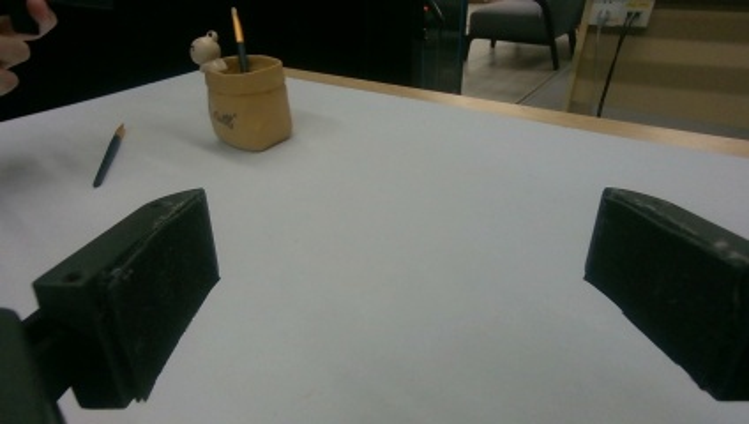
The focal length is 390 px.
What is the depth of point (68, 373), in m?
0.061
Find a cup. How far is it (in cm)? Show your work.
Location: (248, 96)
Endpoints: (208, 108), (287, 98)
Size in pixels = √((287 - 208)² + (108 - 98)²) = 80 px
Physical size ≈ 7.8 cm
Distance = focal length × physical size / size in pixels = 390 × 7.8 / 80 = 38.0 cm
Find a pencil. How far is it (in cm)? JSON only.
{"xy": [113, 147], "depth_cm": 40.0}
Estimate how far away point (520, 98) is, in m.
2.506
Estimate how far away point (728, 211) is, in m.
0.261
